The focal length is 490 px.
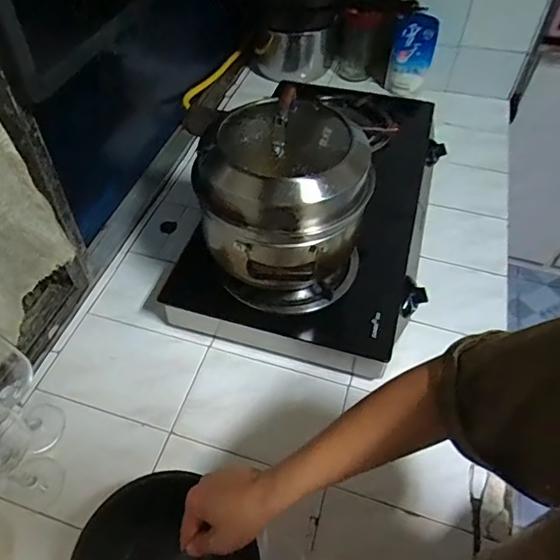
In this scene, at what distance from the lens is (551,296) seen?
70.98 inches

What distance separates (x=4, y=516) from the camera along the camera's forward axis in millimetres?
593

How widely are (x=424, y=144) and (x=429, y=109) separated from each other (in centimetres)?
12.4

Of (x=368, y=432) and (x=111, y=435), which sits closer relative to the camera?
(x=368, y=432)

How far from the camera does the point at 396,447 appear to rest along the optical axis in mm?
433

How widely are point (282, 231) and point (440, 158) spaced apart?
0.58 m

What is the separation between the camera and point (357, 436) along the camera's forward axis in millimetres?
435

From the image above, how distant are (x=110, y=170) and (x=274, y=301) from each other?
0.47 meters

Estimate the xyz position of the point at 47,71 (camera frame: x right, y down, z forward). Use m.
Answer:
(-0.425, -0.381, 0.866)

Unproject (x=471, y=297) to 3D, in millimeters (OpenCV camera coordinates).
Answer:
(326, 30, 854)

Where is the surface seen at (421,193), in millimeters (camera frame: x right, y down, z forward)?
(280, -170, 987)

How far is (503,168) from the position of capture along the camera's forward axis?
1084mm

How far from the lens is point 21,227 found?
2.035 ft

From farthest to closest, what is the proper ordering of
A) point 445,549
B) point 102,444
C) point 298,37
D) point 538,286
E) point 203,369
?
point 538,286, point 298,37, point 203,369, point 102,444, point 445,549

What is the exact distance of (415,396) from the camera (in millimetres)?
426

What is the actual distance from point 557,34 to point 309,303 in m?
1.10

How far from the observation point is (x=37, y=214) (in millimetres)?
624

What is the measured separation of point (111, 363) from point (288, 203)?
392 mm

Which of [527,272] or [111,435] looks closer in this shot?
[111,435]

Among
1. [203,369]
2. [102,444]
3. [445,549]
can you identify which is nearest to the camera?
[445,549]

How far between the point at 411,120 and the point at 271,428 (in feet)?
2.39

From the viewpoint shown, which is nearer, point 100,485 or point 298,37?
point 100,485

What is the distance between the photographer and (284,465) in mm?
450
